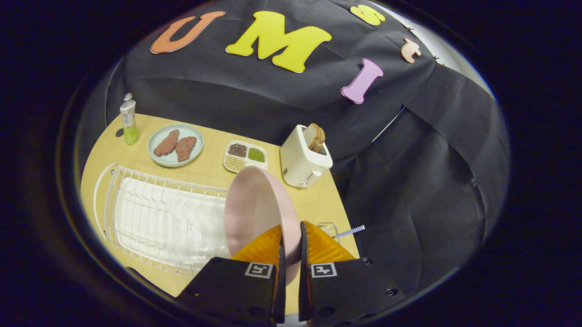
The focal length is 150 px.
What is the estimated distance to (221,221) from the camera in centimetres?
33.3

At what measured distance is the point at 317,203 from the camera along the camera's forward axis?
0.567m

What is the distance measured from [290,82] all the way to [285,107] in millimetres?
144

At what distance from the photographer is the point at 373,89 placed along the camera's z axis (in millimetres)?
597

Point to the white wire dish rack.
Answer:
(150, 218)

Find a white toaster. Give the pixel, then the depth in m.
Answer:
(303, 158), 0.477 m

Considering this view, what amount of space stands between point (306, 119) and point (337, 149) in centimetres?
34.5

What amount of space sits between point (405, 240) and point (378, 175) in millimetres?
500

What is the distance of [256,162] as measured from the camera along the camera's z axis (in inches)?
21.73

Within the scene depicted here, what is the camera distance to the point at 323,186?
2.189 ft

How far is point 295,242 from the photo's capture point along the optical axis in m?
0.105

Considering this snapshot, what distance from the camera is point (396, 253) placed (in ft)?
1.668

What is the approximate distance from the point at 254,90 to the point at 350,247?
0.847 metres

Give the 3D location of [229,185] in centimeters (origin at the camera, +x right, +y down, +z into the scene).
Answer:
(-20.7, 6.4, 43.1)

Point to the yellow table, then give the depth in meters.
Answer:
[214, 170], 0.438 meters

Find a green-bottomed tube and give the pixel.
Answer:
[129,118]

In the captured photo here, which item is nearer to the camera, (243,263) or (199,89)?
(243,263)

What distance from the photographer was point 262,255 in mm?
84

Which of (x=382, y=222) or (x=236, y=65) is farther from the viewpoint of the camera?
(x=382, y=222)

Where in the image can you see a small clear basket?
(328,227)

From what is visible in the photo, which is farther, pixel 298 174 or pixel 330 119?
pixel 330 119

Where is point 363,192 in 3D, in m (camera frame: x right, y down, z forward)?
(0.445, 0.190, 0.877)

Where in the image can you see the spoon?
[350,232]
